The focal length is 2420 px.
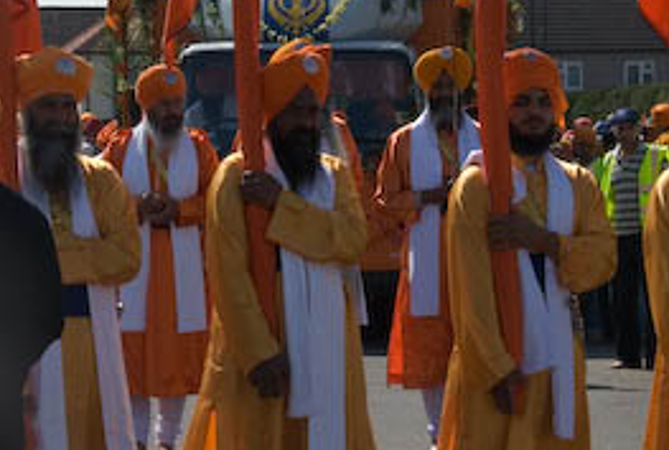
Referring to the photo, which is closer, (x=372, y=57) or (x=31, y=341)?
(x=31, y=341)

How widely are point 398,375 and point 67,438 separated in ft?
14.1

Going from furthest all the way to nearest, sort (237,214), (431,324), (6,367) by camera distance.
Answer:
1. (431,324)
2. (237,214)
3. (6,367)

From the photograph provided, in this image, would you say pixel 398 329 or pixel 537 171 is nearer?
pixel 537 171

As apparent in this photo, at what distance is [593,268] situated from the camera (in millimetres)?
8155

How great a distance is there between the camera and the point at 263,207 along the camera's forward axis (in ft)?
26.3

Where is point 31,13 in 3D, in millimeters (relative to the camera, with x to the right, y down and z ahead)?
(-1127, -786, 8986)

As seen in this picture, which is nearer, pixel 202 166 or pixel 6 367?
pixel 6 367

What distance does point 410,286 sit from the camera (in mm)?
11804

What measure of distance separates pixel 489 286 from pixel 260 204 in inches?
32.1

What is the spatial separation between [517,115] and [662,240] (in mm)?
655

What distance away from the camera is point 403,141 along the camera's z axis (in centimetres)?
1191

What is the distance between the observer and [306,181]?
26.7 ft

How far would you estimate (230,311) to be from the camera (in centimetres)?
799

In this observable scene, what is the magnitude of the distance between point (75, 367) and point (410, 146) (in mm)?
4279

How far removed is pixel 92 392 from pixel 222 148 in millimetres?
11111

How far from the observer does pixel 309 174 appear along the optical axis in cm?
813

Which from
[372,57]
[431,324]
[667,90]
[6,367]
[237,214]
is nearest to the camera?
[6,367]

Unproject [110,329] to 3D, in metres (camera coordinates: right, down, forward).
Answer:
(-0.75, 0.35, 8.03)

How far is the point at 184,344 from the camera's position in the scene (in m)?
12.5

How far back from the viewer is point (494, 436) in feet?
26.7

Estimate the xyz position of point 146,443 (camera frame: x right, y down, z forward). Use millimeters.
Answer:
(-1030, 1197, 13199)

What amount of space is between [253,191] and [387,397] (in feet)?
26.8
